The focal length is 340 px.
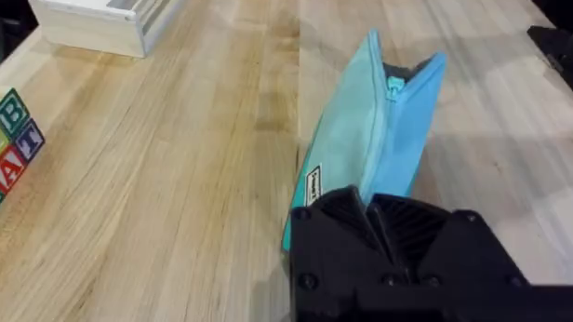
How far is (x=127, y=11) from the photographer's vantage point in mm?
358

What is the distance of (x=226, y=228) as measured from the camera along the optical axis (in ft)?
0.889

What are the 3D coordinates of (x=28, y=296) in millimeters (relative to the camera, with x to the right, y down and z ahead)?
(-171, 90, 223)

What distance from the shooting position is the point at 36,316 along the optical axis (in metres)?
0.217

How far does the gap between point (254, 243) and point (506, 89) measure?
0.395m

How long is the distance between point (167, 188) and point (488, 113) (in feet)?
1.227

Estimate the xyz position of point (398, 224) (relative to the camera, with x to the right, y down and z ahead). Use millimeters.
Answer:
(48, 27, 144)

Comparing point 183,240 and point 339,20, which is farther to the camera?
point 339,20

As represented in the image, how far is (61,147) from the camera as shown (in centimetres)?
30.2

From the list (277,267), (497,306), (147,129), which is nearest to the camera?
(497,306)

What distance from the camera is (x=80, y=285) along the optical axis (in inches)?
9.11

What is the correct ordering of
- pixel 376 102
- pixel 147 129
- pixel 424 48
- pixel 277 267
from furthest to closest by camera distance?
pixel 424 48 > pixel 147 129 > pixel 277 267 > pixel 376 102

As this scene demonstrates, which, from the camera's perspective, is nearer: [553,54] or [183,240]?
[183,240]

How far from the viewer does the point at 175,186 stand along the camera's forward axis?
0.290 metres

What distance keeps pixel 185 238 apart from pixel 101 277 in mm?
61

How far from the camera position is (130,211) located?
0.888 ft

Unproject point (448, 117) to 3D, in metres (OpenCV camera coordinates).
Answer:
(0.188, -0.050, 0.395)

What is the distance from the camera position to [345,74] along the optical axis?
295mm

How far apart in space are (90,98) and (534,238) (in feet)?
1.448

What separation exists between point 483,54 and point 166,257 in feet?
1.658

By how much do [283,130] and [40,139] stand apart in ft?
0.717

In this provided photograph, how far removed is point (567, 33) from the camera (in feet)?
1.872

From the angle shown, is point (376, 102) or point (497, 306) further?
point (376, 102)
